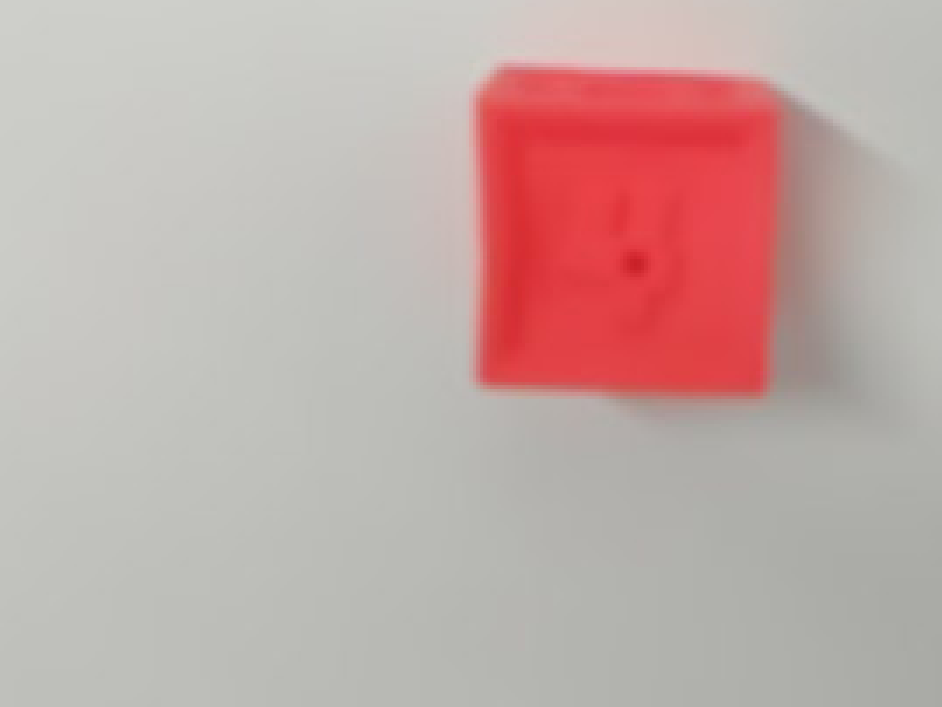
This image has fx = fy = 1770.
the red cube seen at (625, 180), width
[centimetres]
5.2 centimeters
Tell me the distance from the camera to the red cube seen at (625, 180). [centimetres]
31.5 centimeters
